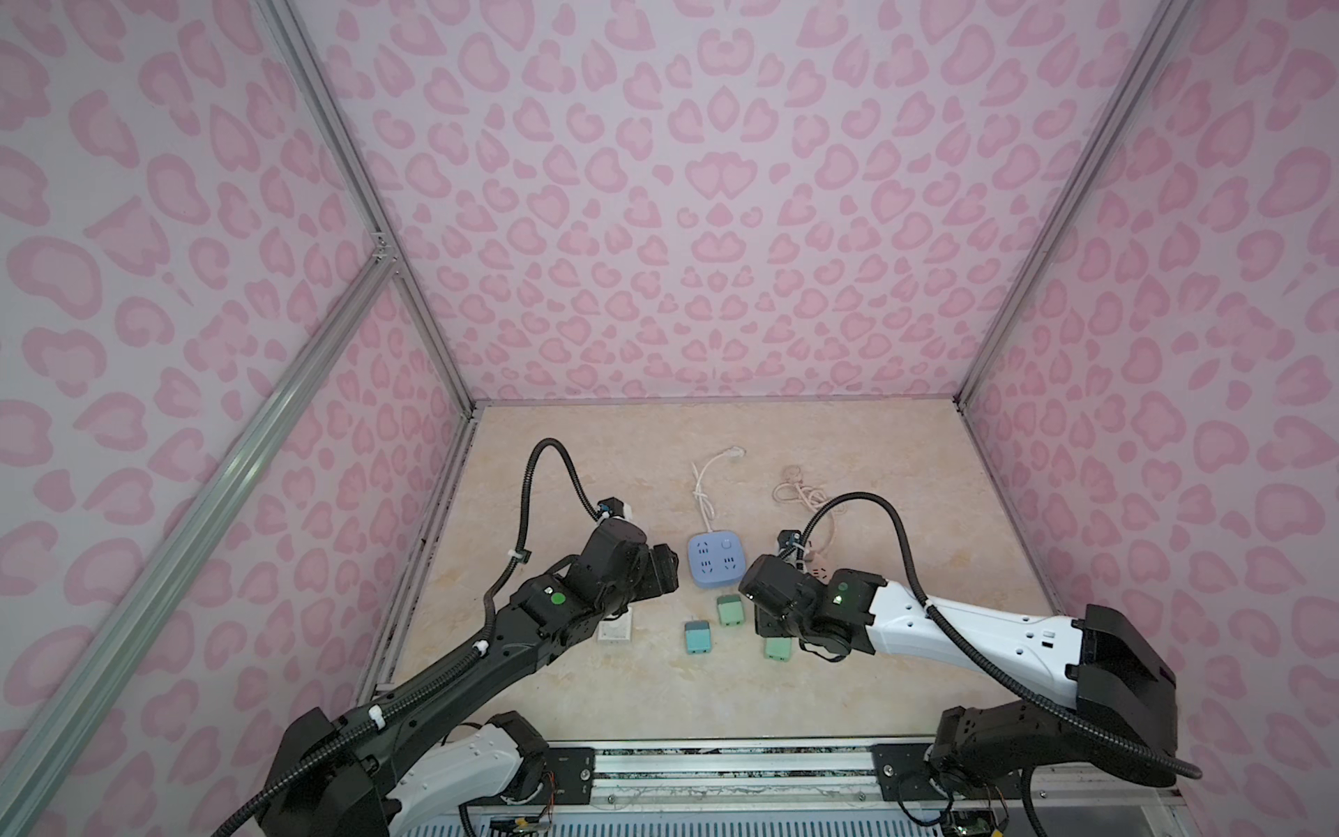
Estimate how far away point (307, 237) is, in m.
0.776
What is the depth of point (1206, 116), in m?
0.684
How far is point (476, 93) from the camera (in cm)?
79.4
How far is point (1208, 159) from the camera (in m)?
0.683
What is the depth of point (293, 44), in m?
0.709
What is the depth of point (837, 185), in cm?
89.7
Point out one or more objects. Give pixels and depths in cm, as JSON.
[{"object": "teal plug adapter", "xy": [699, 636], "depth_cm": 86.2}, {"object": "aluminium frame diagonal bar", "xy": [159, 572], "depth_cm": 53.2}, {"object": "white power strip cable", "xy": [734, 452], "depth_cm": 111.2}, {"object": "aluminium base rail", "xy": [779, 782], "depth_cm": 75.4}]
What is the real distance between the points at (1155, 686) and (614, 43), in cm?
98.7
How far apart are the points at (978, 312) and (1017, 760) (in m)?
0.846
